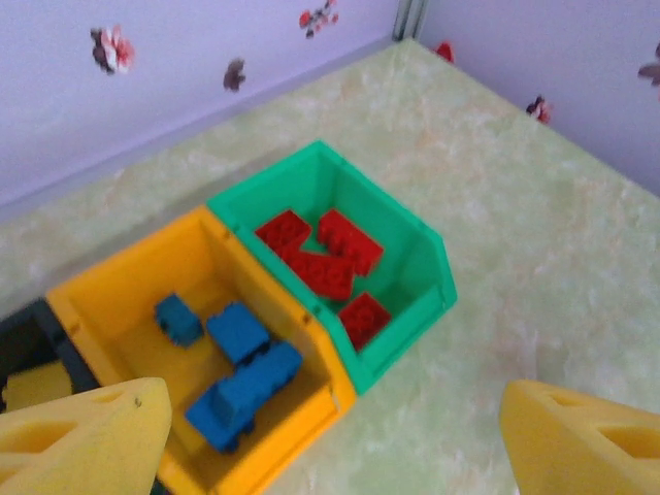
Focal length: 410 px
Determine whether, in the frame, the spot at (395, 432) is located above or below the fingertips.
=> below
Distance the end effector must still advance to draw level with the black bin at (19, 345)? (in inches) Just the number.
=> 4.8
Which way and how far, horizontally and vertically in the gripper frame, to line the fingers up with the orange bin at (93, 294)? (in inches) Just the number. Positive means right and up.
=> -6.5, -3.5
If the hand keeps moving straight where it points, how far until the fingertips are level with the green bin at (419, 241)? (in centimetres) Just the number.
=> 22.0
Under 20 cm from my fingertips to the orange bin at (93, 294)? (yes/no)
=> no
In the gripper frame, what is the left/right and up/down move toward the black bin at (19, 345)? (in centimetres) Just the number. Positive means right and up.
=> -20.4, -10.9
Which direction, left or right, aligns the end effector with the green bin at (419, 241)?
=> right
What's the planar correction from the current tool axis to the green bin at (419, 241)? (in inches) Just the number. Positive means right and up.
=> 2.6, -3.3
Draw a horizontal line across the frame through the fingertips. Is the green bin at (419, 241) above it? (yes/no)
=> yes
